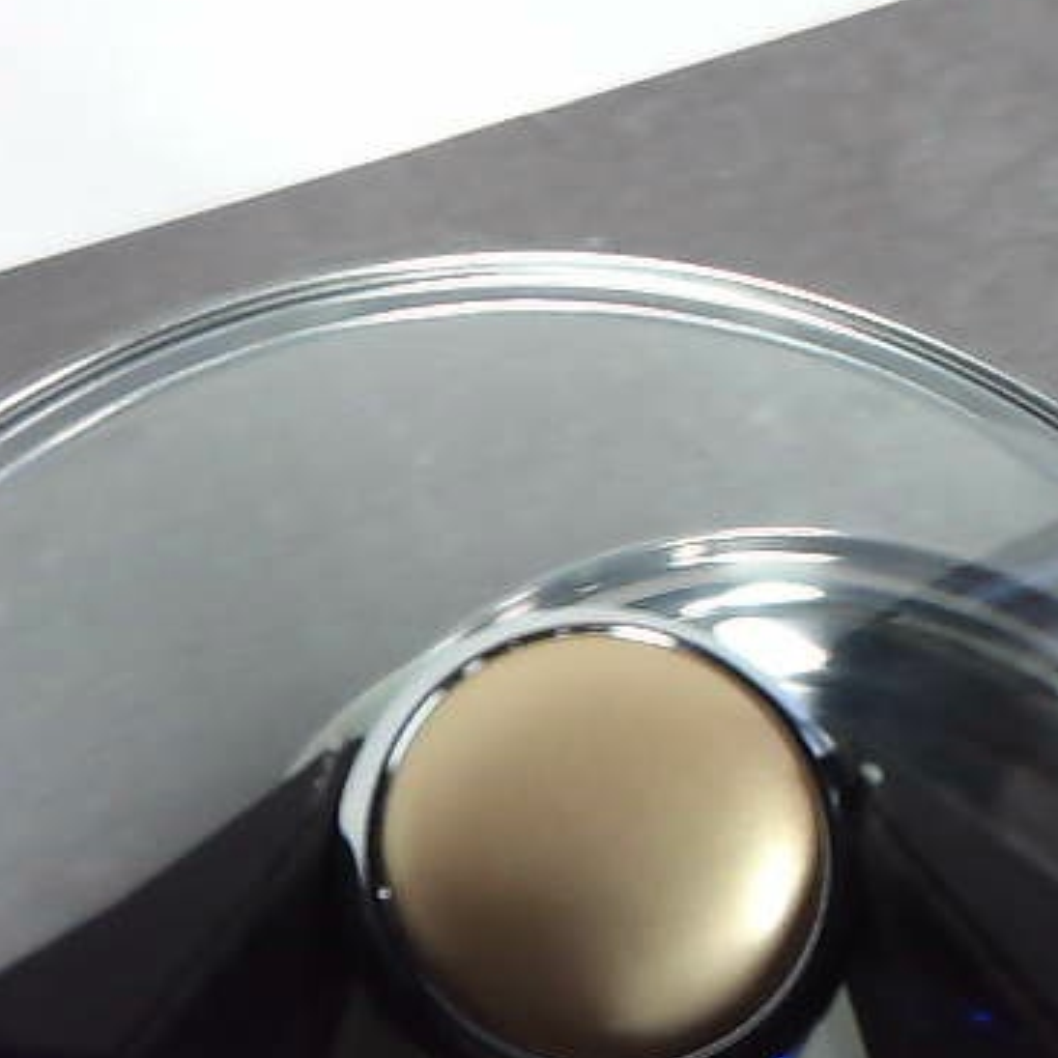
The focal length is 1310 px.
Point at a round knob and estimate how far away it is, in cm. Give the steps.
Pixel: (604, 815)
Edge pixels: (381, 850), (824, 850)
Apparent span = 824 - 381 = 443 px
True span ≈ 3.6 cm
Depth = focal length × true span / apparent span = 1310 × 3.6 / 443 = 10.6 cm
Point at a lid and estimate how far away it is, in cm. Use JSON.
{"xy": [363, 523], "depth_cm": 17.5}
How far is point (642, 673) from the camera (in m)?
0.112
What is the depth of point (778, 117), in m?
0.786
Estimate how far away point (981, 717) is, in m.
0.160
